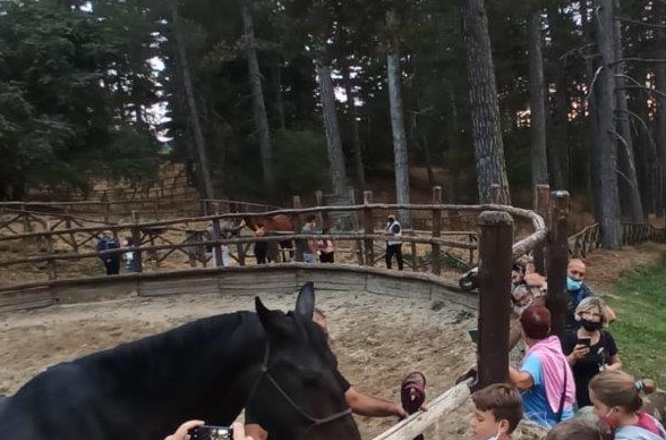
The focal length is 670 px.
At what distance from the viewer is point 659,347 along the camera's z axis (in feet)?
26.7

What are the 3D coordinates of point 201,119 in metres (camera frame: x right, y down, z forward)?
(-5.56, -4.41, 31.67)

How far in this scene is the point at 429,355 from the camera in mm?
7434

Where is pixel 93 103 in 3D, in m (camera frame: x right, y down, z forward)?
(-8.28, -4.12, 26.31)

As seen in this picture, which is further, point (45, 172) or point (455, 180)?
point (455, 180)

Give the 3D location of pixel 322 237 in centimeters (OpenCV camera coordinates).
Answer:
(-12, 32, 1207)

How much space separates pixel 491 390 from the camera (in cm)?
292

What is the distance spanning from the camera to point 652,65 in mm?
27257

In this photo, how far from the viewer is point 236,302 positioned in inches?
471

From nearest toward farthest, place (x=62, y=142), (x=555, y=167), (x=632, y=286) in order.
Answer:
(x=632, y=286) → (x=62, y=142) → (x=555, y=167)

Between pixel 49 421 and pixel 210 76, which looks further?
pixel 210 76

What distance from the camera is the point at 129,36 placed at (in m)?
29.4

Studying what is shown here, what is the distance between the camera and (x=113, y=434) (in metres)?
2.99

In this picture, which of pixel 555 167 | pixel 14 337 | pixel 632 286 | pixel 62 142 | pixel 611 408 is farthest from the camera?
pixel 555 167

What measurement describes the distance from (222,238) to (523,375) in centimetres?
987

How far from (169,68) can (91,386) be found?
31.0m

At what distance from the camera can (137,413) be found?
3035 mm

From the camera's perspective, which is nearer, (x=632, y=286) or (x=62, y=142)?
(x=632, y=286)

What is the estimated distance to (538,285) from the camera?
5.31m

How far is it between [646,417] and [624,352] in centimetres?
519

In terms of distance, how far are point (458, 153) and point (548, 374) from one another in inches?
1117

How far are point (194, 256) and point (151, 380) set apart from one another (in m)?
12.8

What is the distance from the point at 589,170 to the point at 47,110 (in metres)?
21.1
